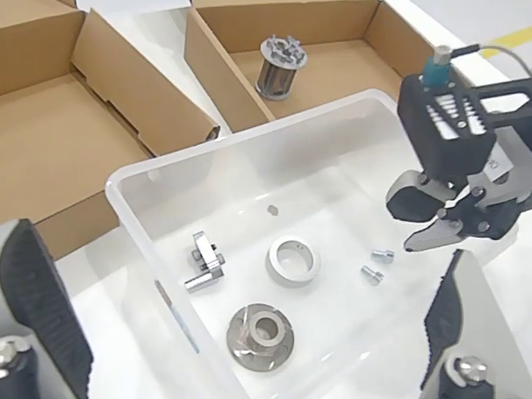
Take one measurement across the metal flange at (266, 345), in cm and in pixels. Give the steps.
Physical span ≈ 5.8 cm
Edges: (236, 312), (284, 364)
Apparent span = √((284 − 236)² + (364 − 312)²) = 71 px
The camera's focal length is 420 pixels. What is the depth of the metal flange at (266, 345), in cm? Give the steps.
Depth = focal length × physical span / apparent span = 420 × 5.8 / 71 = 34.3 cm
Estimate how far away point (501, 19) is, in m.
2.464
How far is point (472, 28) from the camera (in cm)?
230.6
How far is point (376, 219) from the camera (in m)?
0.462
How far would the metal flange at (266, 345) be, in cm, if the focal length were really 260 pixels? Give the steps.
Depth = focal length × physical span / apparent span = 260 × 5.8 / 71 = 21.2 cm
